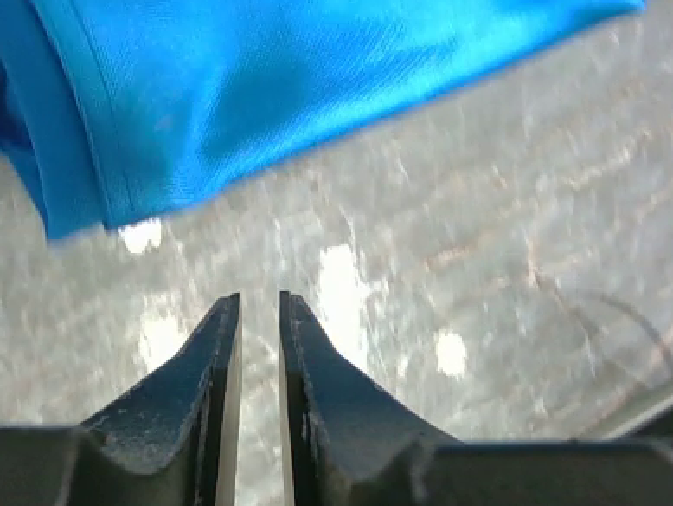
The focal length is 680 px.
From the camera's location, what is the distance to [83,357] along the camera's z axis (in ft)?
0.608

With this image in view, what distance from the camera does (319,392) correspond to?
95 mm

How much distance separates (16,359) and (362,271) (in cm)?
11.3

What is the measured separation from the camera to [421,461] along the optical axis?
1.48 inches

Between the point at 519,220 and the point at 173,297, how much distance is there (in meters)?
0.141

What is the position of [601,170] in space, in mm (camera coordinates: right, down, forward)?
(105, -33, 282)

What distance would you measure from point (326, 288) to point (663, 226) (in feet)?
0.630

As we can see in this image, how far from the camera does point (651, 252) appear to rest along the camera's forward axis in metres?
0.339

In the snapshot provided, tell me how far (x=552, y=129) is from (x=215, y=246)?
134mm

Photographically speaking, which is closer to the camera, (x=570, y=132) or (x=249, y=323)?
(x=249, y=323)

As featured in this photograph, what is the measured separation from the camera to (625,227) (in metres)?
0.314

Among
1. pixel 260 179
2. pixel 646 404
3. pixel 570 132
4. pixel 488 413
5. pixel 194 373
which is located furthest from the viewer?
pixel 646 404

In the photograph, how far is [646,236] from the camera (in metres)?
0.330

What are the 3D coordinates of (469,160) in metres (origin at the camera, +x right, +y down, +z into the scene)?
(0.045, -0.032, 0.235)

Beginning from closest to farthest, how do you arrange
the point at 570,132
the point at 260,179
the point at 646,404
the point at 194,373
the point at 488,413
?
the point at 194,373 → the point at 260,179 → the point at 570,132 → the point at 488,413 → the point at 646,404

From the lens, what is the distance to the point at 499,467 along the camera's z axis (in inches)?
1.34

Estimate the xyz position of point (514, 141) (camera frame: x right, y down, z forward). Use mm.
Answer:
(62, -39, 244)

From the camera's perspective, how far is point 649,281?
354mm

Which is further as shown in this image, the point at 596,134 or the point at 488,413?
the point at 488,413

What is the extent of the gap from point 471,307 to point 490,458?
24.9cm

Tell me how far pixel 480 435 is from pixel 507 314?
73mm

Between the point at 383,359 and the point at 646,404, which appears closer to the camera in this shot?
the point at 383,359

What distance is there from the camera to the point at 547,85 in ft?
0.784
